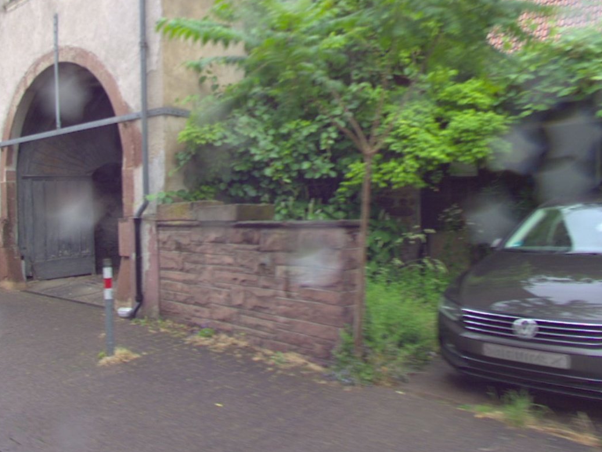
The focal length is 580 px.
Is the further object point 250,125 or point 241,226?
point 250,125

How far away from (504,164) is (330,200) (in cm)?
294

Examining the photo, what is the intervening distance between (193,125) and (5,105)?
4.78 meters

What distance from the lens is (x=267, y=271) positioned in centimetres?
570

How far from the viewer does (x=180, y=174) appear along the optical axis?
7432 millimetres

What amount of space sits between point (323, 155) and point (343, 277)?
2799 millimetres

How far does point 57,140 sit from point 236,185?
4.47 meters

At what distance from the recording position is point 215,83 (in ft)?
25.5

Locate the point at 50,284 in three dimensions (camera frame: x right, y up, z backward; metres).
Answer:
(-4.54, -1.04, -9.99)

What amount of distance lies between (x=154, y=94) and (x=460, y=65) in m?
3.85

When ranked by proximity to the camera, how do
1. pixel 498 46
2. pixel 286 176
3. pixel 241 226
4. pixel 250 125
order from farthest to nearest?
pixel 286 176
pixel 250 125
pixel 241 226
pixel 498 46

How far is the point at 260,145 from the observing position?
23.0 ft

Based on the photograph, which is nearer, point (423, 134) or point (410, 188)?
point (423, 134)

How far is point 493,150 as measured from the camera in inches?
277

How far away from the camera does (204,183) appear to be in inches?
296

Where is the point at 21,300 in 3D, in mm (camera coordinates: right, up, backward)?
(-4407, -1164, -8658)

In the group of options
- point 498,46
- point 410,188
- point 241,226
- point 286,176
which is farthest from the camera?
point 410,188

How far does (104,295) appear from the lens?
9.03 metres

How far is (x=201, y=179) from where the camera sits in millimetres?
7583

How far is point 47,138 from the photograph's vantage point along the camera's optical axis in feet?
33.9

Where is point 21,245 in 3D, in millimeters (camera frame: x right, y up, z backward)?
(-5172, -363, -10147)

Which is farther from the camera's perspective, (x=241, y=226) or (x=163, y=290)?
(x=163, y=290)

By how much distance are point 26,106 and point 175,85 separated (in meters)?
3.98
